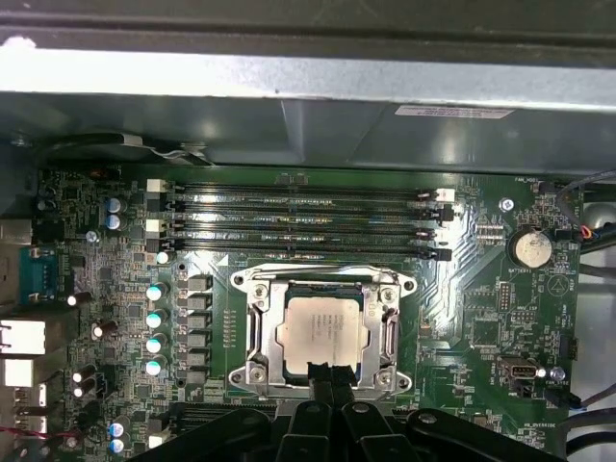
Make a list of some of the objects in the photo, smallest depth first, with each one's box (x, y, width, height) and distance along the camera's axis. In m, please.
1. black cable: [555, 408, 61, 50], 0.194 m
2. black cable: [555, 170, 61, 57], 0.198 m
3. cylindrical capacitor: [92, 321, 25, 18], 0.204 m
4. cylindrical capacitor: [106, 197, 20, 17], 0.205 m
5. cylindrical capacitor: [105, 215, 18, 15], 0.205 m
6. cylindrical capacitor: [67, 292, 26, 14], 0.205 m
7. cylindrical capacitor: [156, 251, 19, 14], 0.206 m
8. cylindrical capacitor: [145, 282, 23, 19], 0.207 m
9. cylindrical capacitor: [145, 309, 22, 20], 0.208 m
10. cylindrical capacitor: [72, 364, 24, 19], 0.208 m
11. silver CPU processor: [228, 264, 189, 135], 0.208 m
12. cylindrical capacitor: [145, 333, 22, 20], 0.208 m
13. cylindrical capacitor: [145, 355, 22, 21], 0.209 m
14. metal CPU socket bracket: [228, 264, 190, 135], 0.209 m
15. cylindrical capacitor: [73, 378, 23, 20], 0.209 m
16. cylindrical capacitor: [109, 415, 21, 23], 0.211 m
17. green computer motherboard: [34, 165, 545, 296], 0.216 m
18. black cable: [566, 431, 50, 25], 0.224 m
19. black cable: [578, 264, 38, 15], 0.227 m

